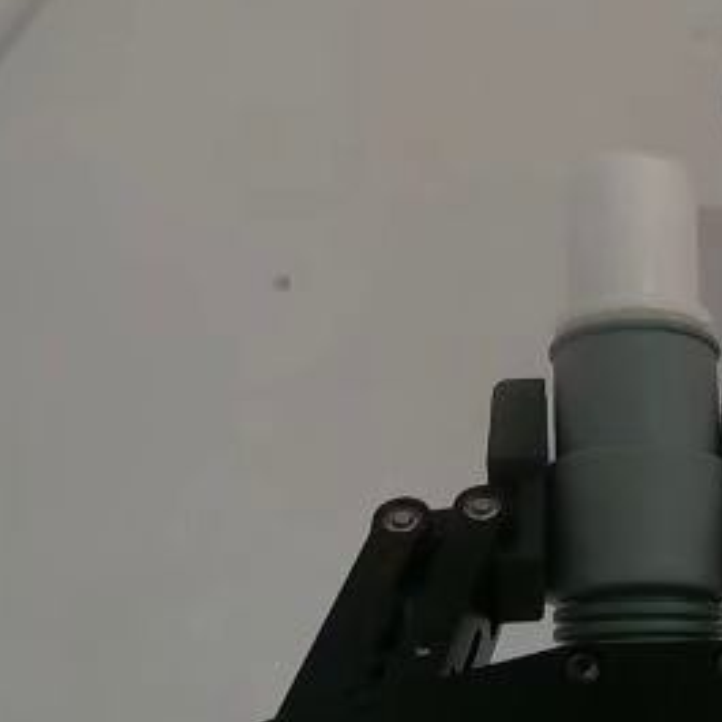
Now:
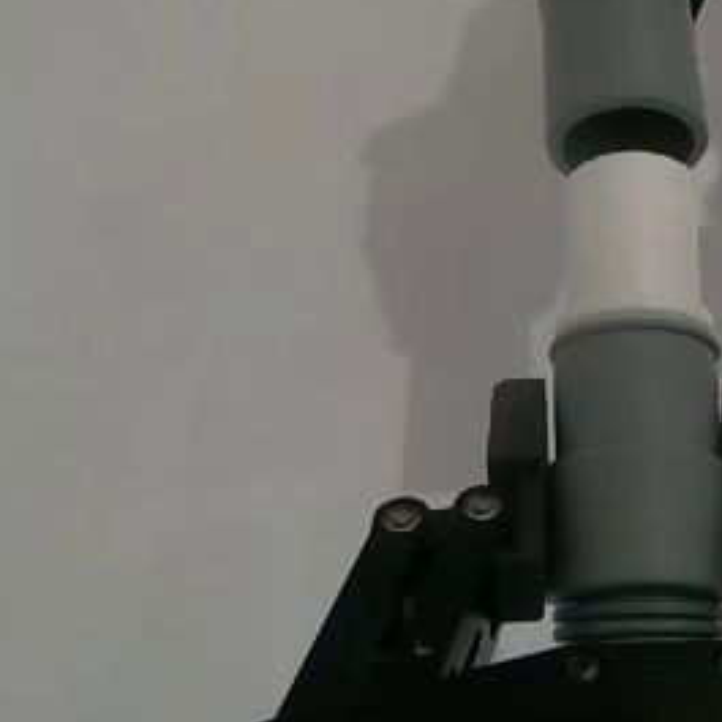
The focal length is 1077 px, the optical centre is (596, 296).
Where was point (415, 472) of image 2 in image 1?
hidden
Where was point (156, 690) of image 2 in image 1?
hidden
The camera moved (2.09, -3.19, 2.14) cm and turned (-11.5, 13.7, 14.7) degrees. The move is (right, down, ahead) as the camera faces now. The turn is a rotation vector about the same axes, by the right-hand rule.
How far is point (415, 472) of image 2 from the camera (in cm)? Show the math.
In image 1: hidden, so can't triangulate
Depth ≈ 26.9 cm
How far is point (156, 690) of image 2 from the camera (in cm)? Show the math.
In image 1: hidden, so can't triangulate
Depth ≈ 24.8 cm
